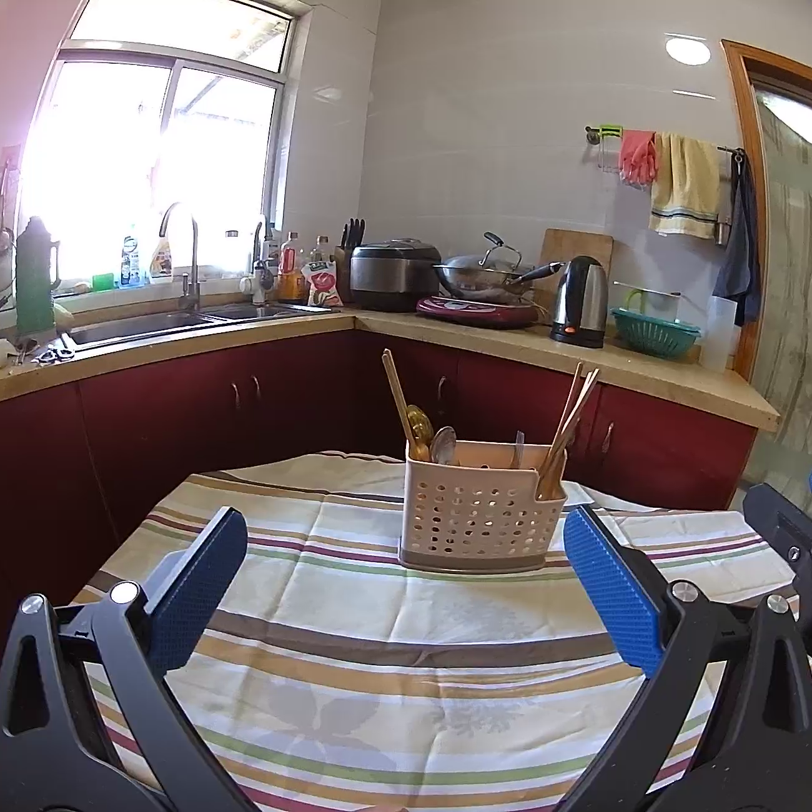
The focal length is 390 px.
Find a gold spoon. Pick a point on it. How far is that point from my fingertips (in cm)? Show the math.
Where the fingertips would meet: pixel (406, 503), depth ≈ 13.1 cm
Gold spoon: pixel (420, 425), depth ≈ 42.3 cm
Forward = object depth − fingertip depth = 42.3 − 13.1 = 29.2 cm
Right of the fingertips ≈ 1.5 cm
Down from the fingertips ≈ -1.0 cm
Total distance = √(forward² + right² + down²) = √(29.2² + 1.5² + (-1.0)²) = 29.3 cm
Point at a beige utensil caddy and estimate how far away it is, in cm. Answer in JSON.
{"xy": [479, 511], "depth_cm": 39.6}
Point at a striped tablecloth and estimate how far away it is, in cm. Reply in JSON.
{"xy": [343, 631], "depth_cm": 33.1}
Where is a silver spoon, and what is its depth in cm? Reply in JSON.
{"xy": [443, 445], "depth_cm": 42.3}
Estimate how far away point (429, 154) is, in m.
1.447
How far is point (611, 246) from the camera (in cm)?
110.4
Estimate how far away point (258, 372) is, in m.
0.895
